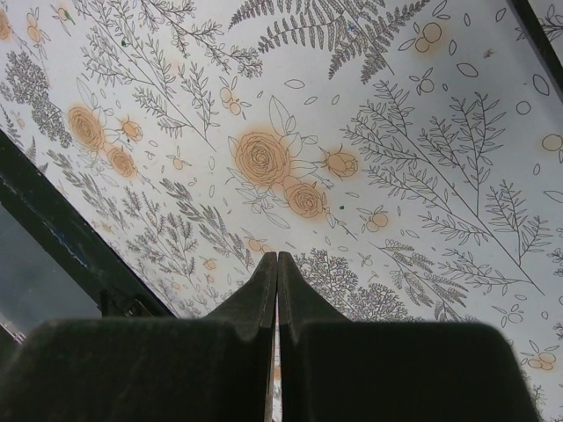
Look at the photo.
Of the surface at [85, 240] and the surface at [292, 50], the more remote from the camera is the surface at [85, 240].
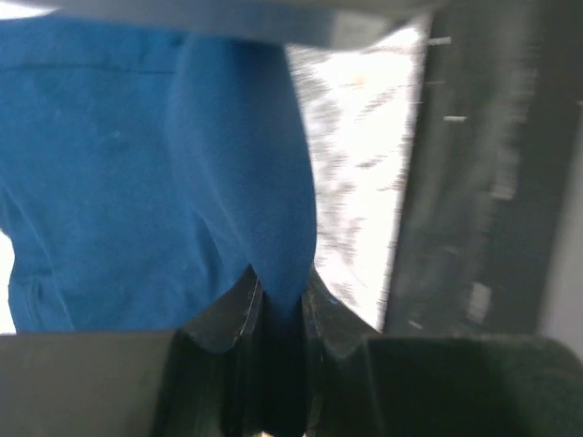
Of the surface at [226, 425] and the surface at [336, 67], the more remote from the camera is the surface at [336, 67].
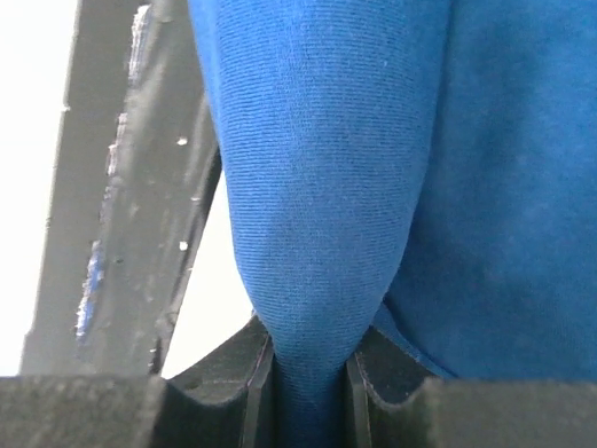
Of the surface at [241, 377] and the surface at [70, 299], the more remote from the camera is the surface at [70, 299].
